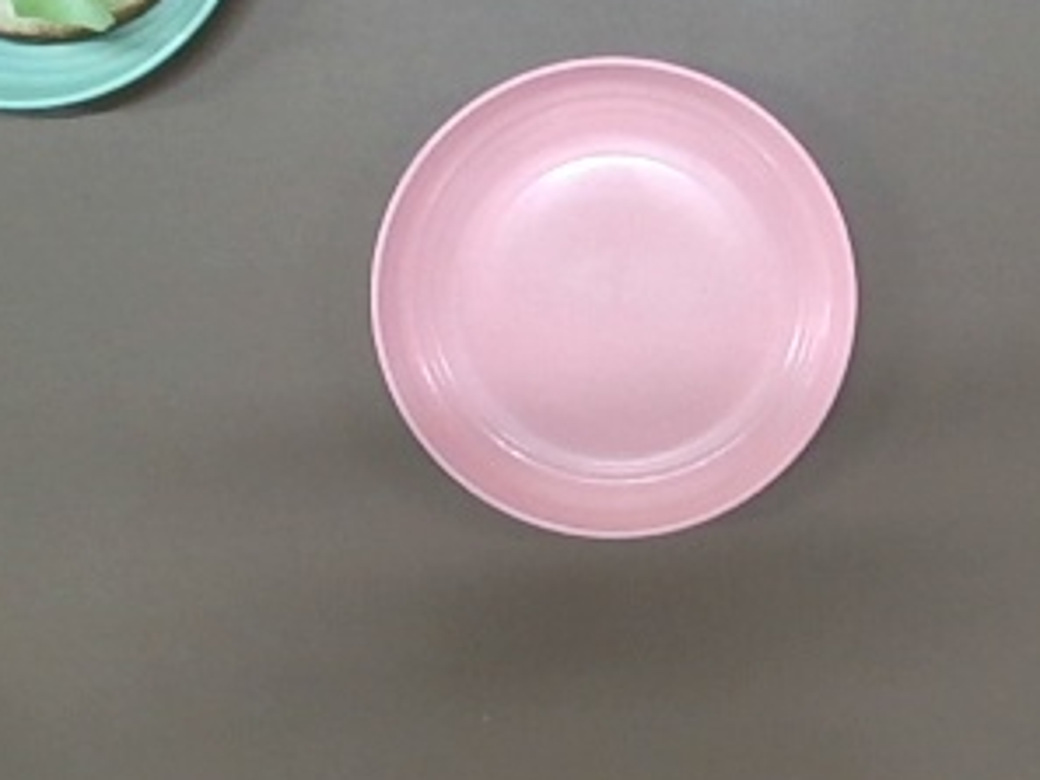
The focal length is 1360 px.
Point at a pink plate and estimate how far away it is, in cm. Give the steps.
Location: (618, 257)
Endpoints: (372, 299), (856, 299)
Size in the image = 856 − 372 = 484 px
True size ≈ 19.8 cm
Distance = focal length × true size / size in the image = 1360 × 19.8 / 484 = 55.6 cm
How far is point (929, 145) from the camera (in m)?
0.570
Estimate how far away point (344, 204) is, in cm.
57.3
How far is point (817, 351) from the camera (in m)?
0.567
